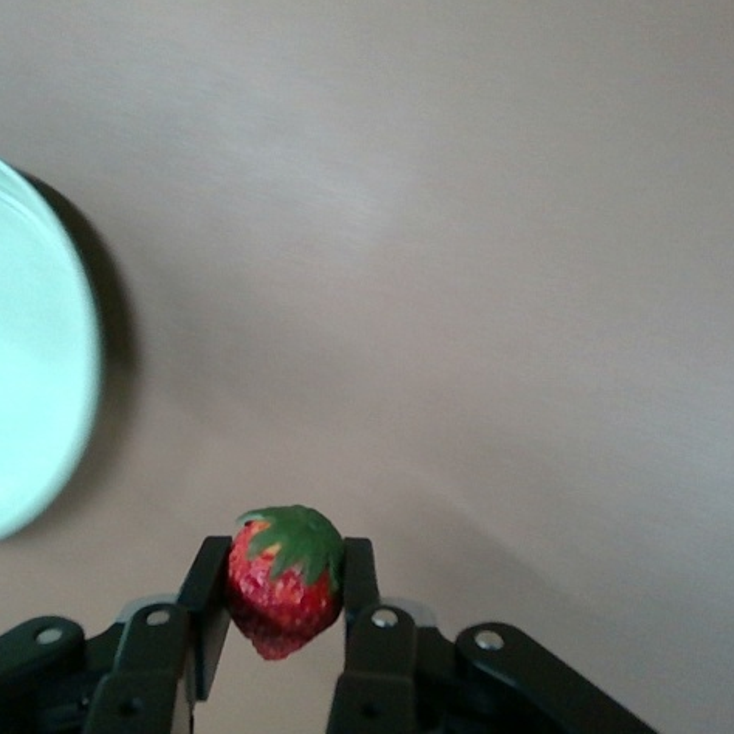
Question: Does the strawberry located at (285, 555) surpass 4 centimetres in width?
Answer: no

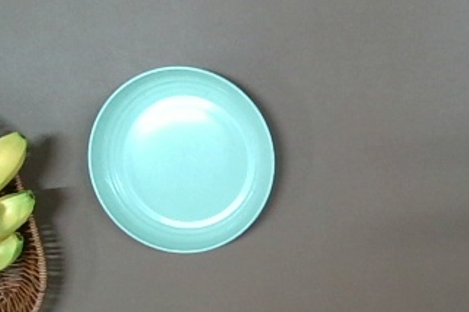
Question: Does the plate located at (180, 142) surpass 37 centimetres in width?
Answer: no

